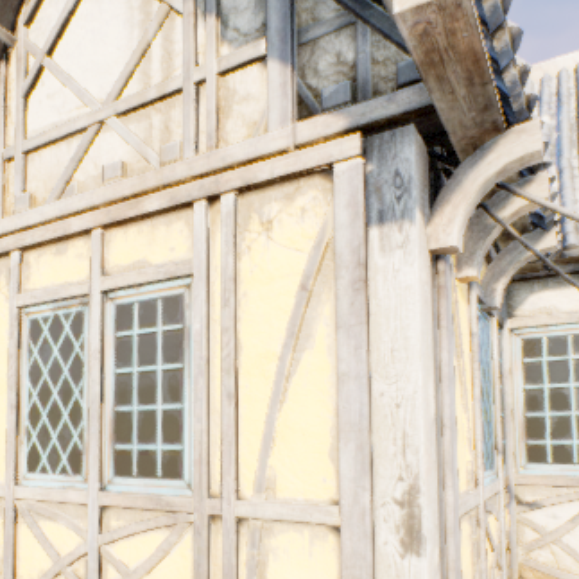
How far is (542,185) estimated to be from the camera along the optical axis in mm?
3677

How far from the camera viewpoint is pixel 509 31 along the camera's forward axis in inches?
104

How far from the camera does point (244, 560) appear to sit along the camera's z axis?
3.00 metres

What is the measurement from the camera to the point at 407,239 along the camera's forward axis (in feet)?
9.97

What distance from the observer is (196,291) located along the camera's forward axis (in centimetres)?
348

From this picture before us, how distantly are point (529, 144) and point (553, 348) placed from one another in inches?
116

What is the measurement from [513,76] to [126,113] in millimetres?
2386

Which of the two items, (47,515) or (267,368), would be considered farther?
(47,515)

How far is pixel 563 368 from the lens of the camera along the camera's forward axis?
542 cm

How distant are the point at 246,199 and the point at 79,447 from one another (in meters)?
1.98

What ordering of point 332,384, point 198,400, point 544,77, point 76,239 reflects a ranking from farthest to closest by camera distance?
point 544,77, point 76,239, point 198,400, point 332,384

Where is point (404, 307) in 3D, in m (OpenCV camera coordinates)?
(0.55, 0.11, 2.96)

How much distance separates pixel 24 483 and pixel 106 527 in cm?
87

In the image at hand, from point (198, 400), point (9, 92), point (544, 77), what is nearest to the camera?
point (198, 400)

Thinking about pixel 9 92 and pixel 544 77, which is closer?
pixel 9 92

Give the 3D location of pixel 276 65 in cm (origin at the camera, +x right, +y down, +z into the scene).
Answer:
(-10, -121, 351)

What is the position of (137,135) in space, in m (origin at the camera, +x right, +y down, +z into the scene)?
(-1.03, -0.99, 3.96)

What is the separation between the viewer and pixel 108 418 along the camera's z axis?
3.63 meters

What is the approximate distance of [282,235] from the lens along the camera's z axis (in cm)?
335

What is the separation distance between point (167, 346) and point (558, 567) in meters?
4.05

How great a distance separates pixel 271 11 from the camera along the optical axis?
3.60m

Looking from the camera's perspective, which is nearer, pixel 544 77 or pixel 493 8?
pixel 493 8

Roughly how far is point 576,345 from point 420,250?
3091 millimetres
